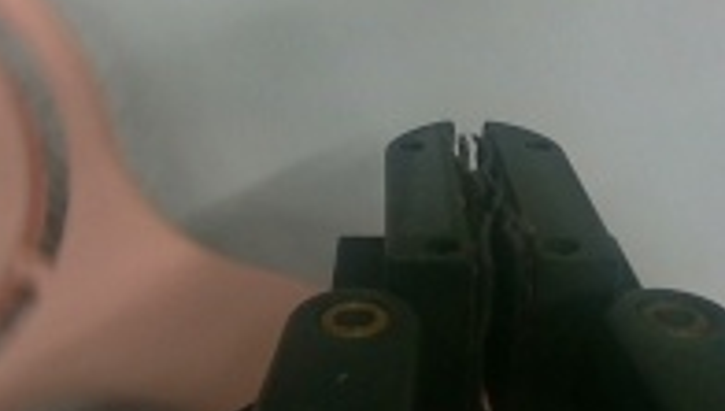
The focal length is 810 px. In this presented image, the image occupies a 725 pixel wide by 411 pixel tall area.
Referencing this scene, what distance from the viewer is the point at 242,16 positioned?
0.140 m

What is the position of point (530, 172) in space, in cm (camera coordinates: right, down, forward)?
(2.0, -0.4, 9.7)

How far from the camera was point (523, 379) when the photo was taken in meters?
0.080

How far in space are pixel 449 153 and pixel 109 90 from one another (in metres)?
0.063

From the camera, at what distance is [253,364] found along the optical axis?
3.93 inches

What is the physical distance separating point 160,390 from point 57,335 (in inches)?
0.57

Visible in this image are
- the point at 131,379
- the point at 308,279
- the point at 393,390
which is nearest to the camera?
the point at 393,390

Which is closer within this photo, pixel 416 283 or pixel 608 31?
pixel 416 283

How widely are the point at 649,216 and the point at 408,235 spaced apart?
0.217 feet

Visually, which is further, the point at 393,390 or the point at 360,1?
the point at 360,1

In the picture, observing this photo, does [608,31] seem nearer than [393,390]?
No

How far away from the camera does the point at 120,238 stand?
4.05 inches

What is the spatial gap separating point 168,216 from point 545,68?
0.070 m

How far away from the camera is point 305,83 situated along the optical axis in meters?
0.138

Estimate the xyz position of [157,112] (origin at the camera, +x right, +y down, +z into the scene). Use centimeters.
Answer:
(-3.4, -1.6, 13.5)

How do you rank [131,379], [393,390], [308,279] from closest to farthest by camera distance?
[393,390] < [131,379] < [308,279]

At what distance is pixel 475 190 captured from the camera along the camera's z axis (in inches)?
3.88

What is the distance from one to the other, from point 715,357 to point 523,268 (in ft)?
0.066

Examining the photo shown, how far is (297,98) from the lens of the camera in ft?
0.449

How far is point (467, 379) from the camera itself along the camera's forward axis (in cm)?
8.0

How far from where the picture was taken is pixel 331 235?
0.131m

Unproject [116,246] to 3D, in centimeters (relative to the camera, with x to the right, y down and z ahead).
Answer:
(-3.1, 0.5, 10.3)

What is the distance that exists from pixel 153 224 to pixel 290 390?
45 mm
